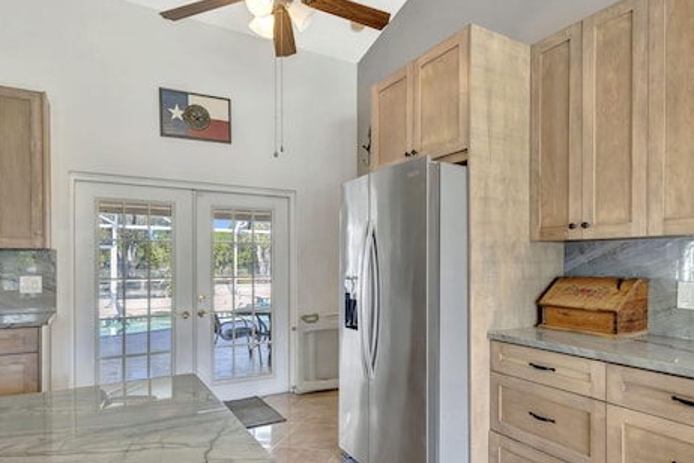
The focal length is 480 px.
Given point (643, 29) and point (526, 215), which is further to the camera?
point (526, 215)

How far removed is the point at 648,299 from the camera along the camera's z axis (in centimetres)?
218

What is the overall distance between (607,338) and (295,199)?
3.05m

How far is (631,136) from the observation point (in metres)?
1.99

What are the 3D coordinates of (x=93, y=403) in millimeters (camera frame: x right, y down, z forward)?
(-664, 458, 1302)

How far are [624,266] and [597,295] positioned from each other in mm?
258

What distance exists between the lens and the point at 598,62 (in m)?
2.14

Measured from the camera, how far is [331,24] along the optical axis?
4.33 meters

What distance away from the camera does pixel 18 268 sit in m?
3.56

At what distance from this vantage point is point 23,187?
3.32 metres

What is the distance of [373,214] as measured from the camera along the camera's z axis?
2.58m

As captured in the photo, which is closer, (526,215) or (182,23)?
(526,215)

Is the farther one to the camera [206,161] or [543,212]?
[206,161]

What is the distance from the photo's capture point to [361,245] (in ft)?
8.76

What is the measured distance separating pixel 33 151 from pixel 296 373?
8.60 ft

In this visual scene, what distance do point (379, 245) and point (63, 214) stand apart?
8.25ft

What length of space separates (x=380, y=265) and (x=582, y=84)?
130 cm

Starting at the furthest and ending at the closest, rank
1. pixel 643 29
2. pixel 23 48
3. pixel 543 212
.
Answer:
pixel 23 48 → pixel 543 212 → pixel 643 29

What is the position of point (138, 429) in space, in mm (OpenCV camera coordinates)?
(-464, 447, 1095)

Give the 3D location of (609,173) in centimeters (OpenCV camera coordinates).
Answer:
(118, -26, 208)

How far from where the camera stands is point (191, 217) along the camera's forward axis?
4.11 metres

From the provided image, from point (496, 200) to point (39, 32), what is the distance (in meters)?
3.41

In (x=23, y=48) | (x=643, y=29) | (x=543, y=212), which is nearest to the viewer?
(x=643, y=29)
